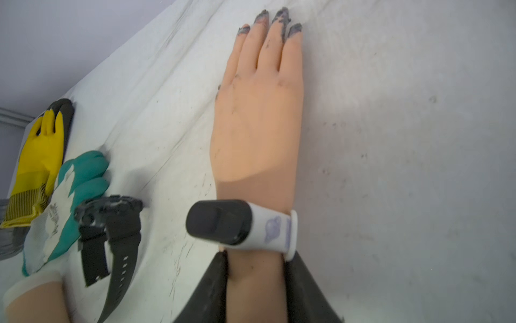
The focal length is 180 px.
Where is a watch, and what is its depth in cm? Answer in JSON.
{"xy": [233, 223], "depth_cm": 7.1}
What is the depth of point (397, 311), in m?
0.096
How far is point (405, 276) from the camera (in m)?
0.098
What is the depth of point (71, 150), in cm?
33.7
